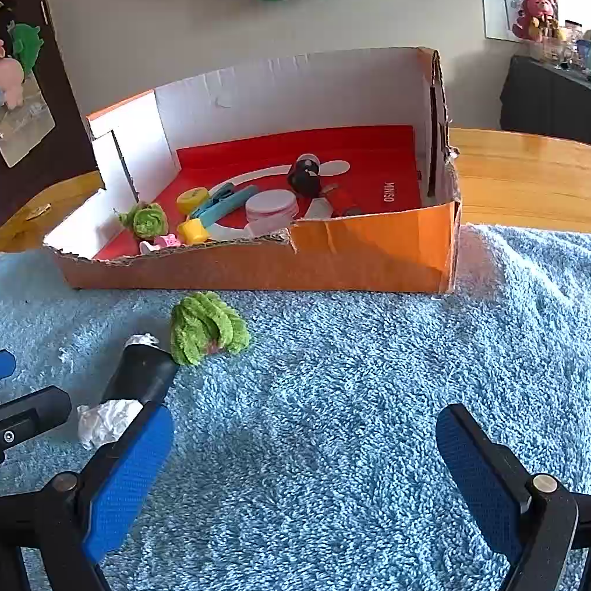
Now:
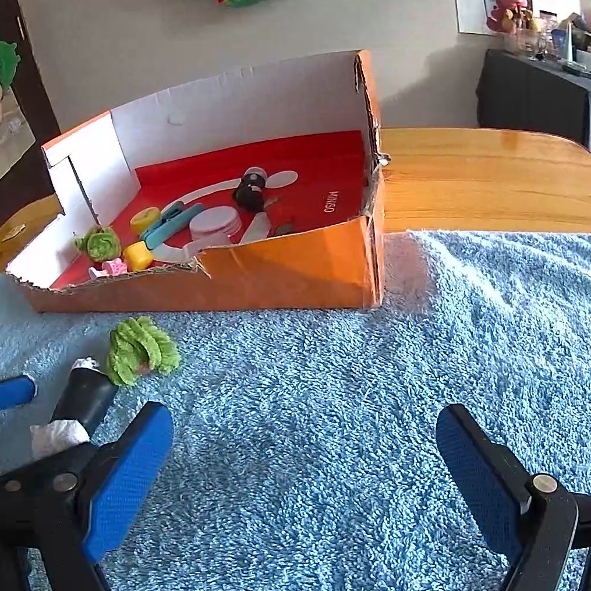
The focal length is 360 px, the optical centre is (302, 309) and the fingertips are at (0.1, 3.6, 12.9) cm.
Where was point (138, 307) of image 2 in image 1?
[194, 285]
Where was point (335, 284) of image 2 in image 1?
[416, 267]
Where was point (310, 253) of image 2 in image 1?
[399, 233]
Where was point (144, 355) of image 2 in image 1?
[214, 332]
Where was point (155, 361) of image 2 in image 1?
[226, 339]
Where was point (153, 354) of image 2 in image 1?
[225, 331]
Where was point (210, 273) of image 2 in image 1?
[296, 247]
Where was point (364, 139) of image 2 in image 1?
[420, 133]
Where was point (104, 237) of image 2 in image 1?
[152, 213]
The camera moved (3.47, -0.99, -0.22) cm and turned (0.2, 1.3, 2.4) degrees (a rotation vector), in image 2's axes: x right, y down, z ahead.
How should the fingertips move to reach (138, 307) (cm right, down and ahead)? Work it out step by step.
Same point in image 1: (194, 285)
Lens distortion: too large to triangulate
Estimated depth ~ 20.7 cm
Right of the camera ~ -10.1 cm
Down from the camera ~ -0.1 cm
Offset = (right, down, depth) - fingertips = (-10.1, -0.1, 20.7) - (0.1, 3.6, 12.9) = (-10.2, -3.7, 7.8) cm
Between the fingers? no
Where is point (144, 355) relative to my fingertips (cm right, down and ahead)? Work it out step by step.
Same point in image 1: (214, 332)
Lens distortion: too large to triangulate
Estimated depth ~ 16.8 cm
Right of the camera ~ -8.0 cm
Down from the camera ~ 2.3 cm
Offset = (right, down, depth) - fingertips = (-8.0, 2.3, 16.8) - (0.1, 3.6, 12.9) = (-8.1, -1.3, 3.9) cm
Between the fingers? no
